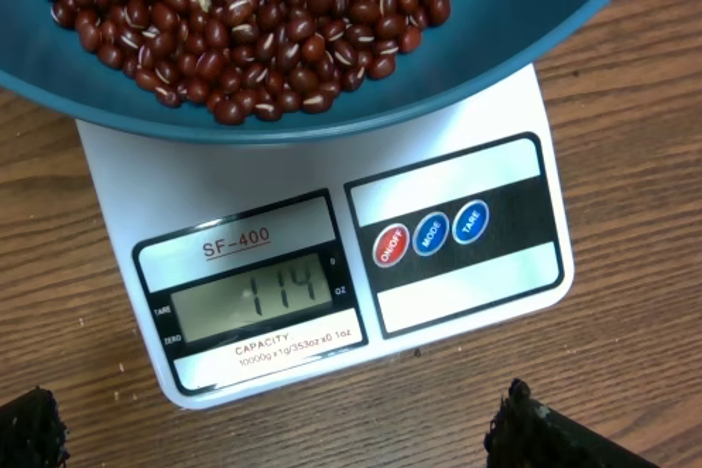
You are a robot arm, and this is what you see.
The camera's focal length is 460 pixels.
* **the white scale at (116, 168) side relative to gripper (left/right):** left
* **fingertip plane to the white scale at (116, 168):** 0.08 meters
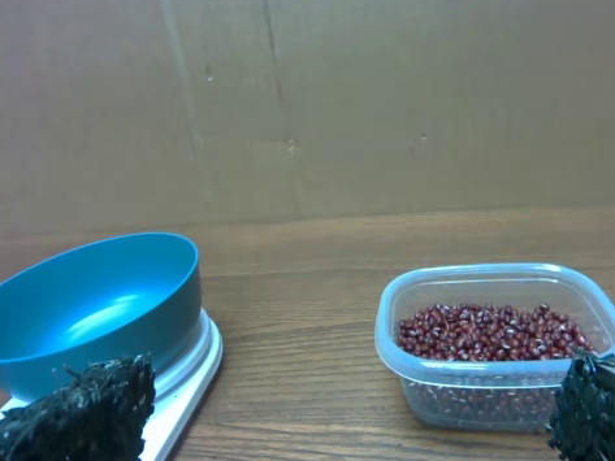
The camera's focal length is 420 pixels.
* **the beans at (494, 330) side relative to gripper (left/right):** right
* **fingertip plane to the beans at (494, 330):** 0.18 meters
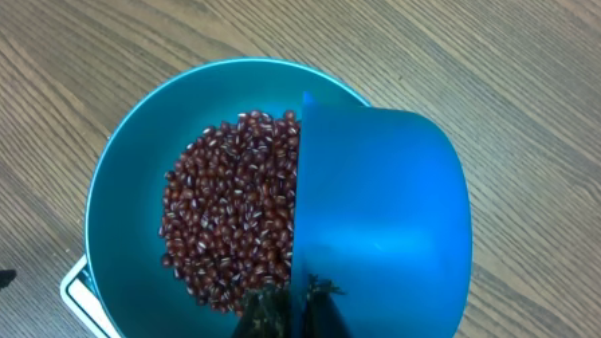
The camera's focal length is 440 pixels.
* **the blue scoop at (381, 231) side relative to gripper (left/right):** right
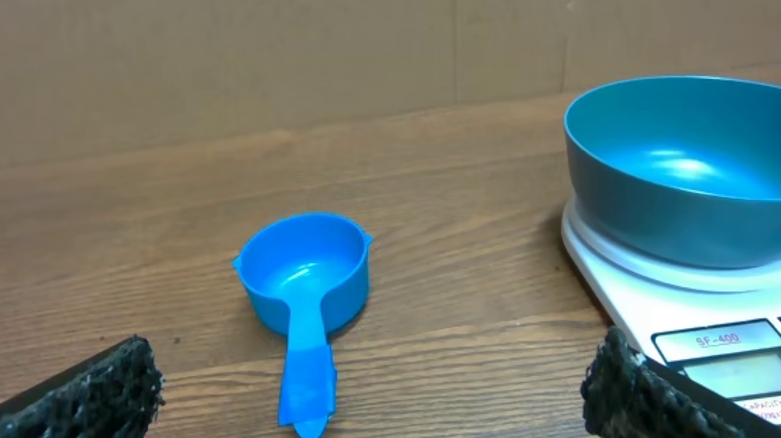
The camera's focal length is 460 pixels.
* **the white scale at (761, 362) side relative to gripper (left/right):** right
